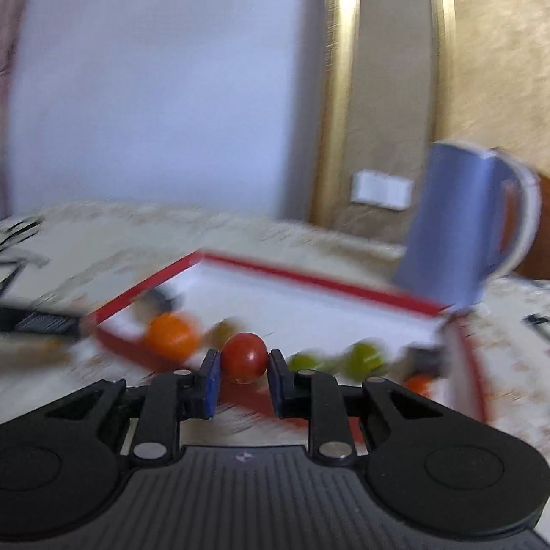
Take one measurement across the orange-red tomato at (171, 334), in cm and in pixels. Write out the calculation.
Actual size ≈ 4.2 cm
Edges: (149, 324), (198, 347)
Apparent size = √((198 − 149)² + (347 − 324)²) = 54 px
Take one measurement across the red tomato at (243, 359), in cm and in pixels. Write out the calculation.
Actual size ≈ 2.1 cm
Edges: (243, 332), (243, 383)
Apparent size = 383 − 332 = 51 px
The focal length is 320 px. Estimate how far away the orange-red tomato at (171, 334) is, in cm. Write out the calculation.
Depth = focal length × actual size / apparent size = 320 × 4.2 / 54 = 24.9 cm
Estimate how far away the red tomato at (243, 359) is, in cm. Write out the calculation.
Depth = focal length × actual size / apparent size = 320 × 2.1 / 51 = 13.2 cm
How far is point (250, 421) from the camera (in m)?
0.199
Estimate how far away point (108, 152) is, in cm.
97.8
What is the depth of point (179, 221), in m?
0.634
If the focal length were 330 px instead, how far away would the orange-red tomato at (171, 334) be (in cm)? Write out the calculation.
Depth = focal length × actual size / apparent size = 330 × 4.2 / 54 = 25.7 cm
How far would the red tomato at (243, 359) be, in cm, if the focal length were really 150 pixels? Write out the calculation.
Depth = focal length × actual size / apparent size = 150 × 2.1 / 51 = 6.2 cm
